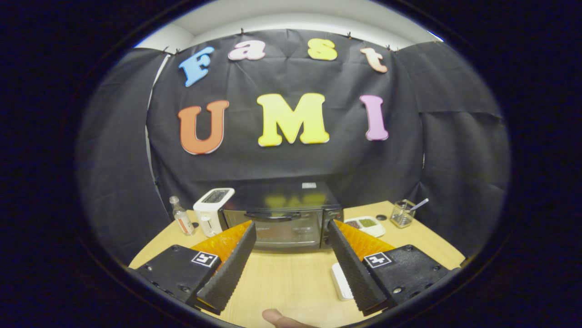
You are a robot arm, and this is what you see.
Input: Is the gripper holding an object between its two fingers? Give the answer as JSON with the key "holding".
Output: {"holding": "no"}
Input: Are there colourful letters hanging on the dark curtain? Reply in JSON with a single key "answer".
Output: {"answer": "yes"}
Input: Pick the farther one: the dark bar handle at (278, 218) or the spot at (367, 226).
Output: the spot at (367, 226)
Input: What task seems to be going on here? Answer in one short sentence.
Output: An open gripper is facing a dark oven-like appliance on a table, perhaps about to use it, though the exact task isn't clear.
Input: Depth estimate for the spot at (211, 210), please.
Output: about 40.4 cm
